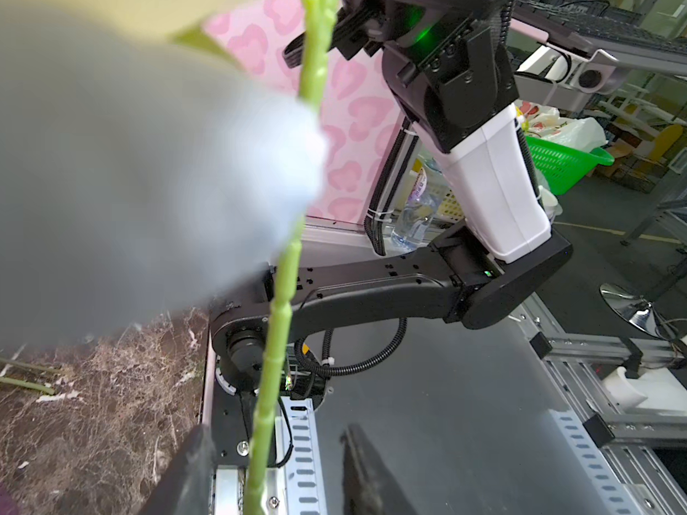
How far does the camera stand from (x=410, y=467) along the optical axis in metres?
0.449

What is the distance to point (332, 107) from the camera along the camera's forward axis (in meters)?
0.588

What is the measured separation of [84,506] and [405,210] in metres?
0.597

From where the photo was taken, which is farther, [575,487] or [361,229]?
[361,229]

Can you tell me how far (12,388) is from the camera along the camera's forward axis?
340 mm

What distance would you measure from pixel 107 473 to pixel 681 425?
72.5cm

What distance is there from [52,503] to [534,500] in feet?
1.632

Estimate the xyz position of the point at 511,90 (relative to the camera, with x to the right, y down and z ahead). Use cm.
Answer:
(10.5, -10.2, 25.7)

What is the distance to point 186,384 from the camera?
414 mm

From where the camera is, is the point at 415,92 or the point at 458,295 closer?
the point at 415,92

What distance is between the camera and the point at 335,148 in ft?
2.076

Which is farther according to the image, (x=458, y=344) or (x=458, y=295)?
(x=458, y=344)

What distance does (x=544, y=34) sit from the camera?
42.5 centimetres

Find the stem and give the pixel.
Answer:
(276, 316)

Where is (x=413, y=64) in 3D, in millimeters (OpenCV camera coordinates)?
(39, -109, 227)

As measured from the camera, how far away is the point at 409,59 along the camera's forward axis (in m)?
0.227

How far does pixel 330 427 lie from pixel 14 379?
35.1cm

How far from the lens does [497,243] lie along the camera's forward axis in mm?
366
